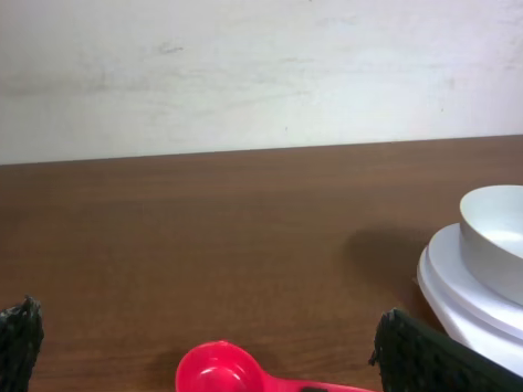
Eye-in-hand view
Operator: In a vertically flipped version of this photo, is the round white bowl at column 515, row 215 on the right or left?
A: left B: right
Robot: B
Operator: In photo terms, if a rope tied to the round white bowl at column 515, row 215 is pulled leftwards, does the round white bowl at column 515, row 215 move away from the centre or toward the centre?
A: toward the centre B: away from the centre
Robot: A
